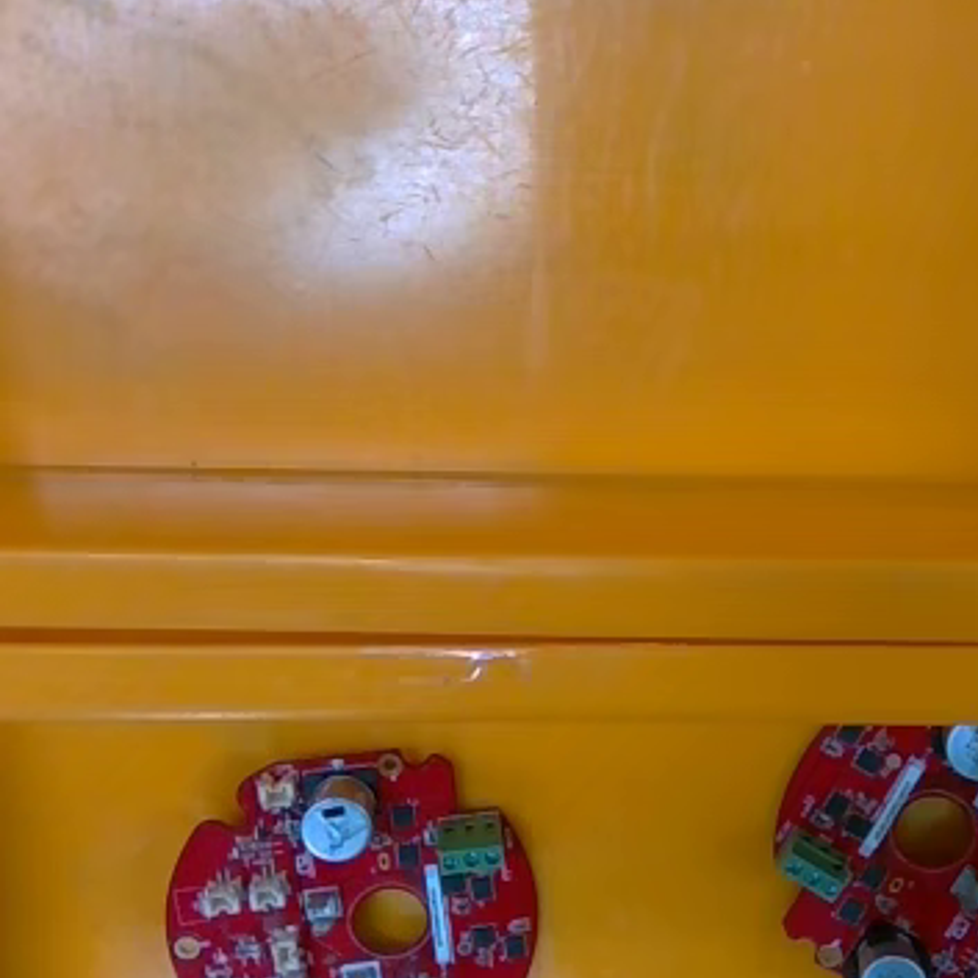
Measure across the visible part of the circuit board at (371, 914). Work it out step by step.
Real span ≈ 9.4 cm
Edges: (167, 937), (536, 896)
Span in pixels = √((536 - 167)² + (937 - 896)²) = 371 px
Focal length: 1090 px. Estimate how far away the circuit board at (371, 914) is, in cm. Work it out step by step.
Depth = focal length × real span / span in pixels = 1090 × 9.4 / 371 = 27.6 cm
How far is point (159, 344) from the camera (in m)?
0.247
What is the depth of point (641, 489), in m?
0.247
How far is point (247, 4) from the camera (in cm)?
22.8
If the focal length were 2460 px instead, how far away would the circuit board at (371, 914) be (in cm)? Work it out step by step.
Depth = focal length × real span / span in pixels = 2460 × 9.4 / 371 = 62.3 cm
